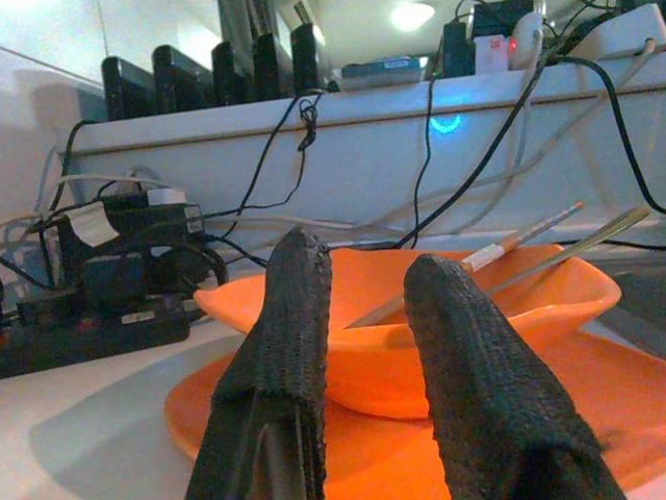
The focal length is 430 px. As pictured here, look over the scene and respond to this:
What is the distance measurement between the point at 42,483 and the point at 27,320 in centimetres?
18.9

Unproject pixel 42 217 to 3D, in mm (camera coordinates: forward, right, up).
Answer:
(532, -374, 47)

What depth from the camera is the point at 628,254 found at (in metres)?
0.510

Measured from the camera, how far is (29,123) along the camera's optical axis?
58.3 cm

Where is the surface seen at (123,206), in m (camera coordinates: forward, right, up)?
(0.538, -0.273, 0.060)

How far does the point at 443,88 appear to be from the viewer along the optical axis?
0.538 m

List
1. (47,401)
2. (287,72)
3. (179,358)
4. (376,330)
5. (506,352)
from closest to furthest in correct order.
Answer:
(506,352), (376,330), (47,401), (179,358), (287,72)

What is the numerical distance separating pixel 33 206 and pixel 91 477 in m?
0.534

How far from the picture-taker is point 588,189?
54.1cm

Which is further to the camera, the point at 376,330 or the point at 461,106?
the point at 461,106

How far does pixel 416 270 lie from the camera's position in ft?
0.320

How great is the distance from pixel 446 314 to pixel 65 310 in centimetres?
35.8

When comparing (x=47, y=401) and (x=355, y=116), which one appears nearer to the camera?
(x=47, y=401)

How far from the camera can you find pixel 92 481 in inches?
7.30

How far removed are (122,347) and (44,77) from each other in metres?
0.500

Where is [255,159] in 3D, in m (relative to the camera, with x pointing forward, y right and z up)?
(0.597, -0.115, 0.133)

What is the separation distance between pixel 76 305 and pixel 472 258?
0.313m

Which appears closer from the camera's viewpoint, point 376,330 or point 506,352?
point 506,352

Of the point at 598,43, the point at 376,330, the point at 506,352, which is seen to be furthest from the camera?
the point at 598,43

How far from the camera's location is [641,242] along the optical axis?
0.525 meters

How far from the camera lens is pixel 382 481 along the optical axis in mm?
158

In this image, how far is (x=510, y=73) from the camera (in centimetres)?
52.1

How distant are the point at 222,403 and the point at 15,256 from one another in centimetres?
62.8
